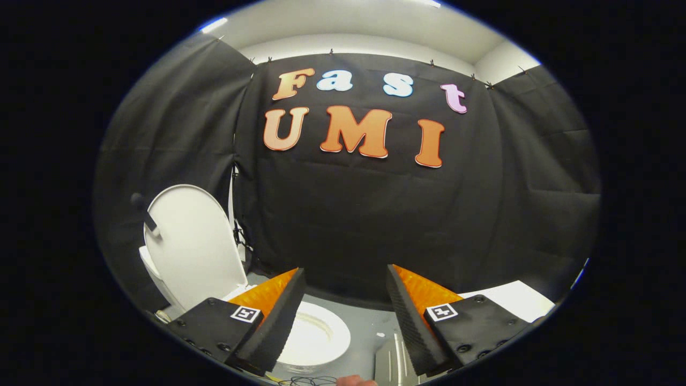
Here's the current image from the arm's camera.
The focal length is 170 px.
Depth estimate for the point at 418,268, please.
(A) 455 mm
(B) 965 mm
B
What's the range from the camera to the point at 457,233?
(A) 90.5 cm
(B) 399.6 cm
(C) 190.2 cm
A
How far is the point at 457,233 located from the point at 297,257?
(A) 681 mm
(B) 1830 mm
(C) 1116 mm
C
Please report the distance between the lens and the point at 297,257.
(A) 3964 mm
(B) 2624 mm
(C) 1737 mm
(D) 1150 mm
D
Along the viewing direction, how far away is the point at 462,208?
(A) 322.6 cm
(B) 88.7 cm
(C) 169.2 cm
B
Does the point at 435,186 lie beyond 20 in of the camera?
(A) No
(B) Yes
B
